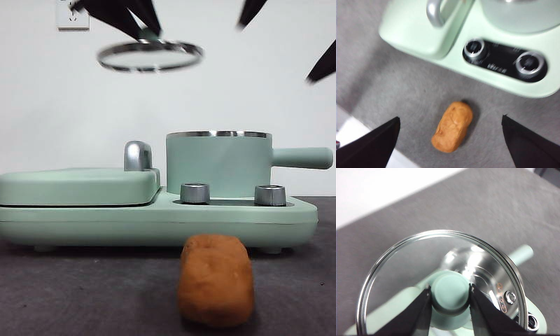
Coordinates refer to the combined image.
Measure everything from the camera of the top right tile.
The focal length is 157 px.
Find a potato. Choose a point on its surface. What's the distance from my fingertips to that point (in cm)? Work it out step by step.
Where the fingertips would meet: pixel (452, 121), depth ~ 12.3 cm
Potato: pixel (453, 126), depth ~ 26.4 cm
Ahead = object depth - fingertip depth = 26.4 - 12.3 = 14.1 cm
Right of the fingertips ~ 0.3 cm
Down from the fingertips ~ 4.2 cm
Straight-line distance = sqrt(ahead**2 + right**2 + down**2) = sqrt(14.1**2 + 0.3**2 + 4.2**2) = 14.7 cm
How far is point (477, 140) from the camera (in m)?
0.289
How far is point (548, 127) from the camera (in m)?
0.253
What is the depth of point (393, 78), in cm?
39.8
